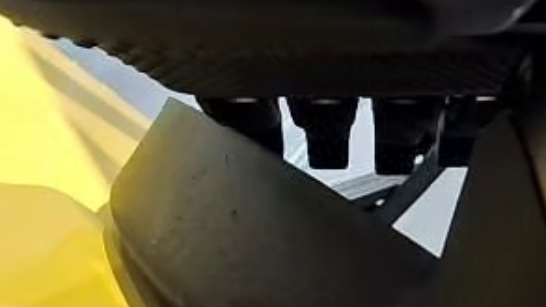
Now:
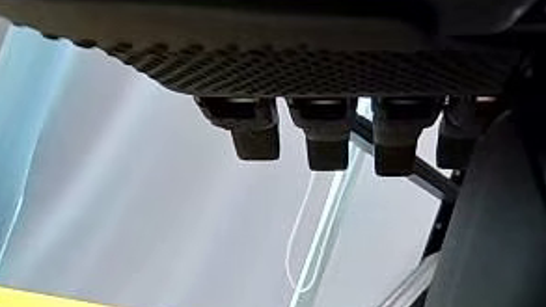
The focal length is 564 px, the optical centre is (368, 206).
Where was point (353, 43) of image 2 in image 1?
on the gripper
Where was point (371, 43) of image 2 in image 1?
on the gripper
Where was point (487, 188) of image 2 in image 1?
on the gripper
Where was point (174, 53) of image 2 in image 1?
on the gripper
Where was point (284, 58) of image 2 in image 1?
on the gripper
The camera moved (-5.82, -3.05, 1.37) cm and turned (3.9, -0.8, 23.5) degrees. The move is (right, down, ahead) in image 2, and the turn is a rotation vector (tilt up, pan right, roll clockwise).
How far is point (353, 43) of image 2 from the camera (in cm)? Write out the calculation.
In image 1: it moves with the camera, so can't triangulate
Estimated depth ≈ 6.0 cm
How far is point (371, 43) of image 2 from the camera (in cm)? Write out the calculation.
In image 1: it moves with the camera, so can't triangulate
Estimated depth ≈ 6.0 cm
